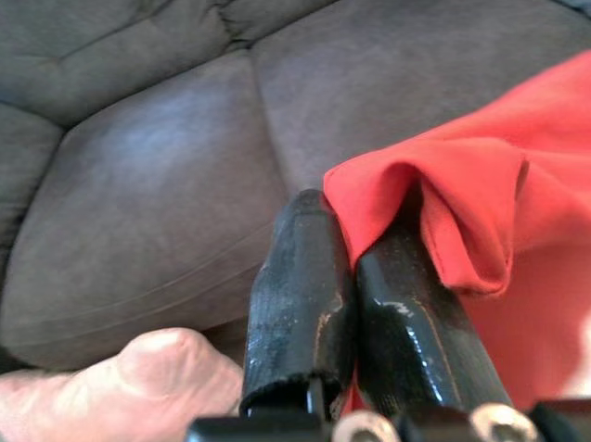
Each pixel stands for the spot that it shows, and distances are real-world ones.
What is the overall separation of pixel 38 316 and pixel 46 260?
3.37 inches

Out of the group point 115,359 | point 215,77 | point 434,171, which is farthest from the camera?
point 215,77

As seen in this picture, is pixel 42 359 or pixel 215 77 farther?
pixel 215 77

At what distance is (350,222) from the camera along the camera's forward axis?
0.066 m

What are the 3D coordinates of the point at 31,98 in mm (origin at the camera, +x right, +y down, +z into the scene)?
(-607, -281, 859)

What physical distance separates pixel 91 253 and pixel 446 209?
0.615 metres

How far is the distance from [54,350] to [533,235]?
729 mm

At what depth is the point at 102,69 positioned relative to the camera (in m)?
0.845

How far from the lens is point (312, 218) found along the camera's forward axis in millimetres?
67

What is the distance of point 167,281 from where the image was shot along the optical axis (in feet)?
1.835

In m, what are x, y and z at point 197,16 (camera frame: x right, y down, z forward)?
(-0.218, -0.454, 0.825)

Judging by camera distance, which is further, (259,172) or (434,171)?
(259,172)

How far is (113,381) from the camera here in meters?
0.607

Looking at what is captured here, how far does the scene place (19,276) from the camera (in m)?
0.603

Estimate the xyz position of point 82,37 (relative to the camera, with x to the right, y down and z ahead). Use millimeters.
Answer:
(-470, -404, 821)

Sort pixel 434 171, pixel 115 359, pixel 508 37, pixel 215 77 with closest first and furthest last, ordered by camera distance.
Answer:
pixel 434 171
pixel 508 37
pixel 115 359
pixel 215 77

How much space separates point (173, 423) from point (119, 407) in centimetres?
9.0

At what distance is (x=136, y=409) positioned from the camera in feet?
1.960

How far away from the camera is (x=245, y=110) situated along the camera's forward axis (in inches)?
25.94

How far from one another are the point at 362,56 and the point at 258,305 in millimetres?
632

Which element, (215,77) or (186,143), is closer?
(186,143)

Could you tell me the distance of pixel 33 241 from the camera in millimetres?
630

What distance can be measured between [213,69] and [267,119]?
268mm
